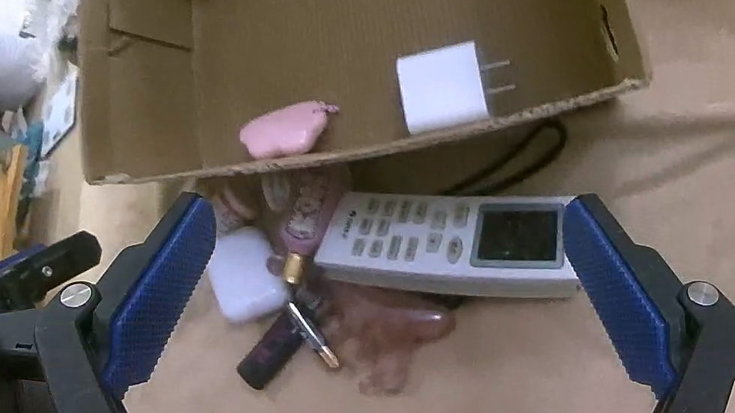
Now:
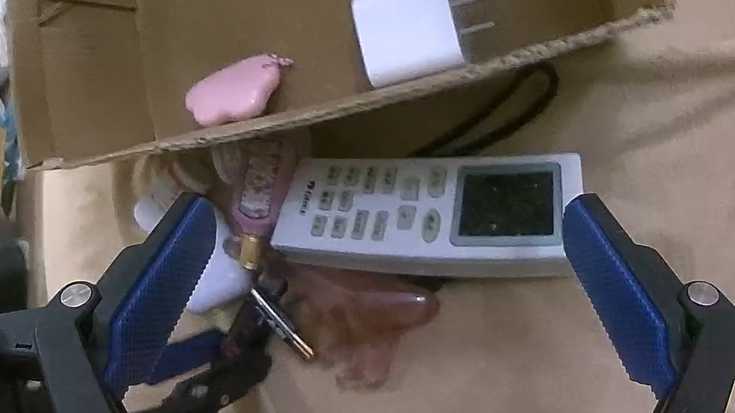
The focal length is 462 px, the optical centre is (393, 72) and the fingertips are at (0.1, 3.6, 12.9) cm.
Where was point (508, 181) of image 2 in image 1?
[520, 217]
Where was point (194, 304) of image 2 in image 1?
[231, 313]
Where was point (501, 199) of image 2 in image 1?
[513, 231]
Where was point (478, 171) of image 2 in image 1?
[496, 208]
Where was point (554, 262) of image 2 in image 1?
[559, 284]
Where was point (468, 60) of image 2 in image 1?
[492, 115]
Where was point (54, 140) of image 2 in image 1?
[112, 159]
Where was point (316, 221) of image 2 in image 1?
[356, 244]
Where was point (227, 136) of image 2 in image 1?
[277, 168]
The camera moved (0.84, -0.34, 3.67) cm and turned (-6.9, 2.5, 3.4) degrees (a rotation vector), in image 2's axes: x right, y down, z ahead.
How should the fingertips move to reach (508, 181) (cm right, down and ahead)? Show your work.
Same point in image 1: (520, 217)
Lens distortion: too large to triangulate
Depth ~ 16.6 cm
Right of the camera ~ 4.3 cm
Down from the camera ~ 4.1 cm
From the fingertips = (right, down, depth) - fingertips = (4.3, 4.1, 16.6) - (0.1, 3.6, 12.9) = (4.2, 0.5, 3.7) cm
Between the fingers? no
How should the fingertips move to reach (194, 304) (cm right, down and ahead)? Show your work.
Same point in image 1: (231, 313)
Lens distortion: noticeable, but triangulation still works here
Without the rotation = (231, 313) rotated by (6.9, -2.5, -3.4) degrees = (230, 258)
Shift in y = 258 - 304 = -46 px
Pixels from centre = 258 - 72 = 186 px
Depth = (focal length * move down - pixels from centre * move ahead) / shift = (462 * (-0.34) - 186 * 3.67) / (-46) = (-157.08 - 682.62) / (-46) = -839.7 / (-46) = 18.3 cm
Right of the camera ~ -9.4 cm
Down from the camera ~ 10.9 cm
From the fingertips = (right, down, depth) - fingertips = (-9.4, 10.9, 18.3) - (0.1, 3.6, 12.9) = (-9.5, 7.3, 5.4) cm
Between the fingers? no
